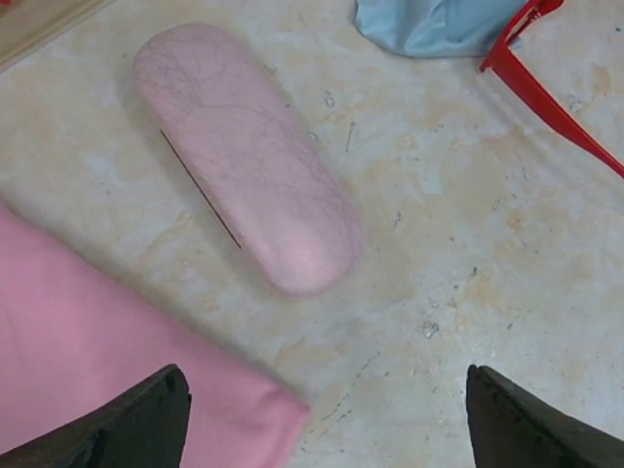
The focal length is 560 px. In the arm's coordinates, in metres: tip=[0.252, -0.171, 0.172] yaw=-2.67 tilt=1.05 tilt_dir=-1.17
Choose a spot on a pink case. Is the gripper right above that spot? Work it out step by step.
Pink case: at (241, 144)
Spot straight below the gripper: (299, 395)
Gap right in the picture ≈ -0.032 m
Gap up in the picture ≈ 0.123 m
Picture right, in the arm's axes = (cos(yaw), sin(yaw)) = (cos(-2.67), sin(-2.67)) = (-0.891, -0.454)
Picture up, in the arm's axes = (-sin(yaw), cos(yaw)) = (0.454, -0.891)
Move = gap right × picture right + gap up × picture up = -0.032 × (-0.891, -0.454) + 0.123 × (0.454, -0.891) = (0.084, -0.095) m
Target = tip + move = (0.252, -0.171) + (0.084, -0.095) = (0.336, -0.266) m
Length of the move = √(0.084² + (-0.095)²) = 0.127 m
Lined up (within 0.02 m)? 0.127 ≥ 0.02, so no
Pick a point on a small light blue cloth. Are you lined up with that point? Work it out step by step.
Small light blue cloth: at (449, 10)
Spot straight below the gripper: (299, 395)
Gap right in the picture ≈ 0.087 m
Gap up in the picture ≈ 0.224 m
Picture right, in the arm's axes = (cos(yaw), sin(yaw)) = (cos(-2.67), sin(-2.67)) = (-0.891, -0.454)
Picture up, in the arm's axes = (-sin(yaw), cos(yaw)) = (0.454, -0.891)
Move = gap right × picture right + gap up × picture up = 0.087 × (-0.891, -0.454) + 0.224 × (0.454, -0.891) = (0.024, -0.239) m
Target = tip + move = (0.252, -0.171) + (0.024, -0.239) = (0.276, -0.410) m
Length of the move = √(0.024² + (-0.239)²) = 0.240 m
Lined up (within 0.02 m)? 0.240 ≥ 0.02, so no
